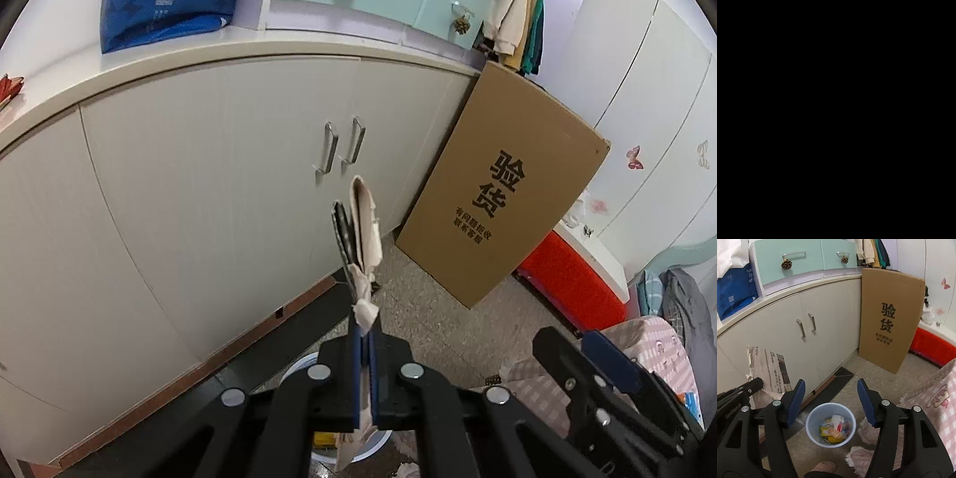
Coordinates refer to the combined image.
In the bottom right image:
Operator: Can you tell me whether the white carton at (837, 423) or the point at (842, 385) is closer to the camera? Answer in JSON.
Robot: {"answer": "white carton at (837, 423)"}
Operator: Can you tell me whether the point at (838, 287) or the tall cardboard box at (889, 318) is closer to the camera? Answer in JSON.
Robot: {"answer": "point at (838, 287)"}
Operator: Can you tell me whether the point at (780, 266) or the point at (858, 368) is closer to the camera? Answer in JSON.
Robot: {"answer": "point at (780, 266)"}
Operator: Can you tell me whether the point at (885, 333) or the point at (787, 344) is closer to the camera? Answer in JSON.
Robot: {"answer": "point at (787, 344)"}
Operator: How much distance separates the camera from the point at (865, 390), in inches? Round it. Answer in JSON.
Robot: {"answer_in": 4}
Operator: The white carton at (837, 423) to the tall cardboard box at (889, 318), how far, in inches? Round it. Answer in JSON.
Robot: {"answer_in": 30}
